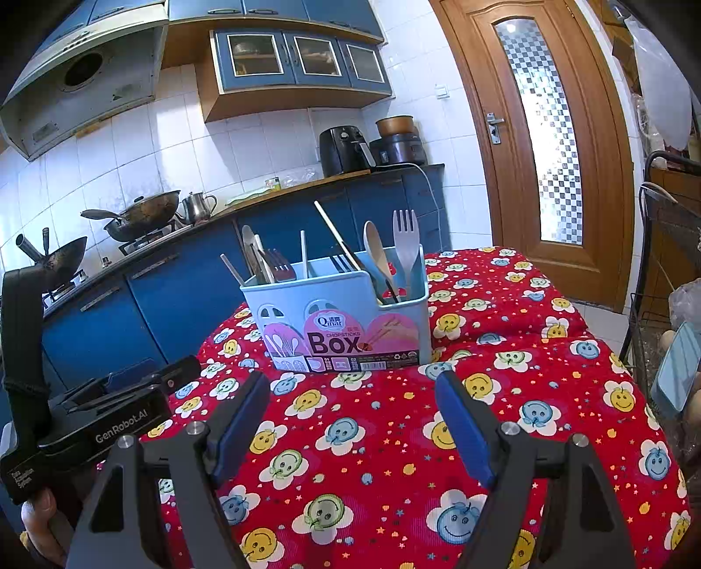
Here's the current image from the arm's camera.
As far as I can tell, pixel x=409, y=224 is 26.2 cm from the camera.
In the real scene, pixel x=504, y=246 and pixel x=447, y=446 are separated by 149.9 cm, point to point.
Along the camera's viewing axis, pixel x=447, y=446 is 16.5 cm out.
